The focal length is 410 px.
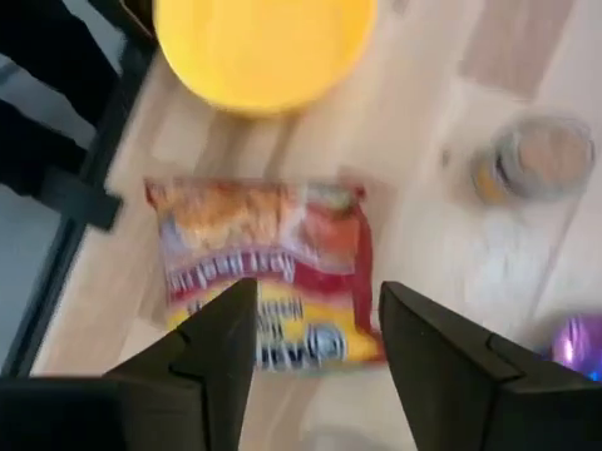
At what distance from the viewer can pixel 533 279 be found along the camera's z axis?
237 millimetres

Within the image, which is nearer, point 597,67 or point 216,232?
point 216,232

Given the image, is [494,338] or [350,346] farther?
[350,346]

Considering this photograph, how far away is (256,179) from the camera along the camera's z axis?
10.10 inches

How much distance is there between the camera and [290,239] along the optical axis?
20.3 centimetres

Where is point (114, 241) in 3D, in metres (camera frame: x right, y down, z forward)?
(-0.123, 0.010, 0.264)

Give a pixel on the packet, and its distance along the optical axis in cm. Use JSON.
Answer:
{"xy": [301, 263], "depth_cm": 20.1}

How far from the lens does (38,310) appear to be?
26.6cm

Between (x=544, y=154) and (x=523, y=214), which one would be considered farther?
(x=523, y=214)

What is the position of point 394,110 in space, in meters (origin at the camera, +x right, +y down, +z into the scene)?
(0.056, -0.070, 0.250)

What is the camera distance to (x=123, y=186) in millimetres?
265

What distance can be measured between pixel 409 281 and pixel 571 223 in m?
0.10

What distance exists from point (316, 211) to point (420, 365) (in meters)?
0.13

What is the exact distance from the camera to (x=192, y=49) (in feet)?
0.79

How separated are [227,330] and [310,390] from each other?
0.629 ft

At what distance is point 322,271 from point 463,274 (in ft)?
0.30

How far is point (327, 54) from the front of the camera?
0.816ft

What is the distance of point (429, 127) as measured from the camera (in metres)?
0.25
